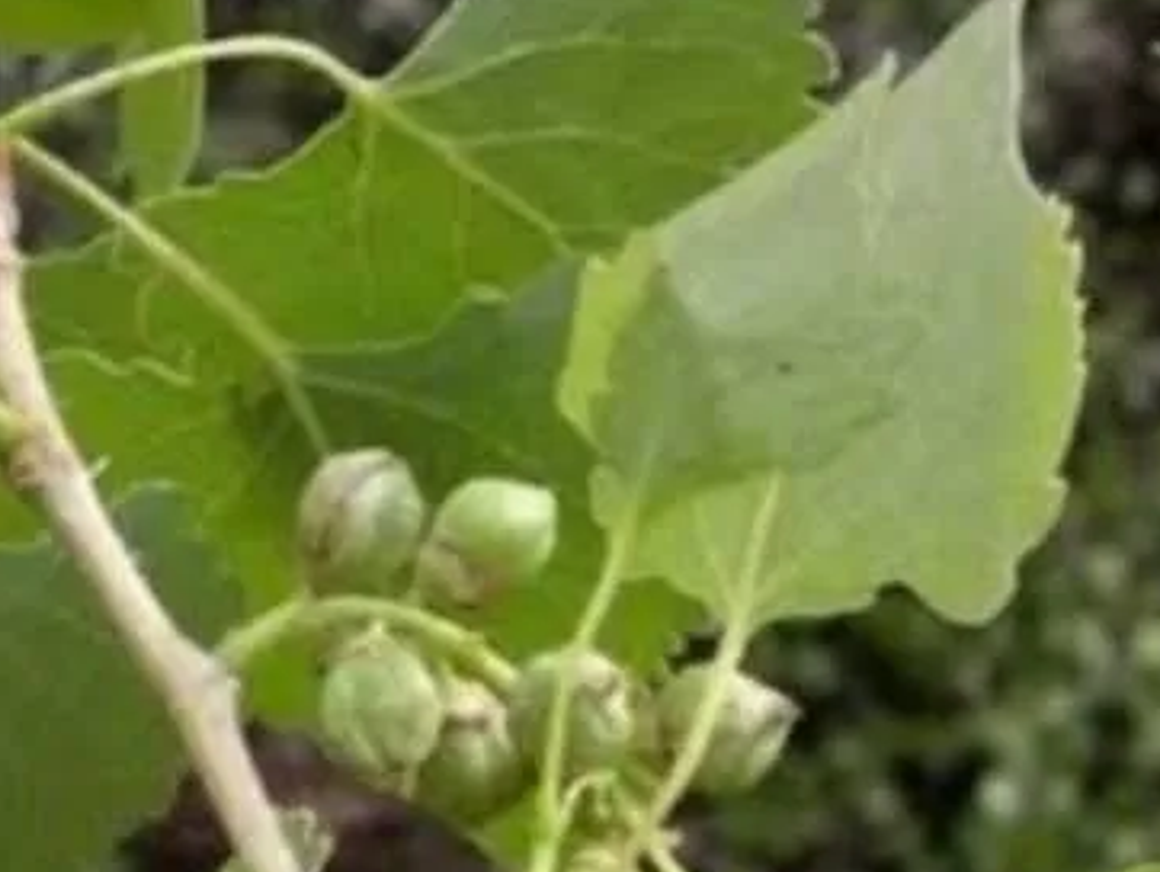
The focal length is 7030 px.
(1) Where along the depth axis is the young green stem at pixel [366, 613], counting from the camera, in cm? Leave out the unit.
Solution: 44.4
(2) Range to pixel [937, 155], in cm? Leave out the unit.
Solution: 44.8
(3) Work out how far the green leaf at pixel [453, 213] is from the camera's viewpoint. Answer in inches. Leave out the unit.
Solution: 19.9
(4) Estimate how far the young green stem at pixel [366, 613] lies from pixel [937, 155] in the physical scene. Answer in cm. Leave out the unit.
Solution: 4.7
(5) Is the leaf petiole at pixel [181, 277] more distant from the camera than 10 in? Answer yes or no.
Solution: yes
